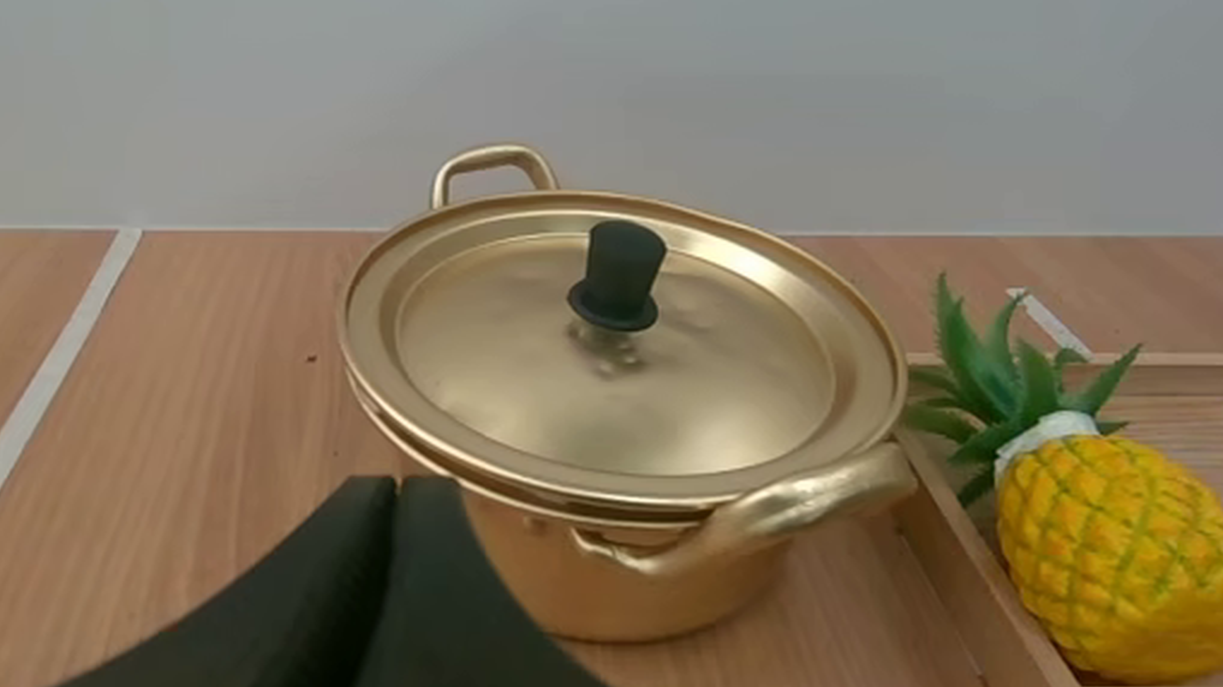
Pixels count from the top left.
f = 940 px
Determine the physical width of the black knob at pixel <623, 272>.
About 2.1 cm

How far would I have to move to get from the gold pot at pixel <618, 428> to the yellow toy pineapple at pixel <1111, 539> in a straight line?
About 12.8 cm

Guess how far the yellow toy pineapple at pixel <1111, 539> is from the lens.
About 23.7 cm

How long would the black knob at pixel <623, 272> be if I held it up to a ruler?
About 3.2 cm

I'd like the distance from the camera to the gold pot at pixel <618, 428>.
About 24.6 cm

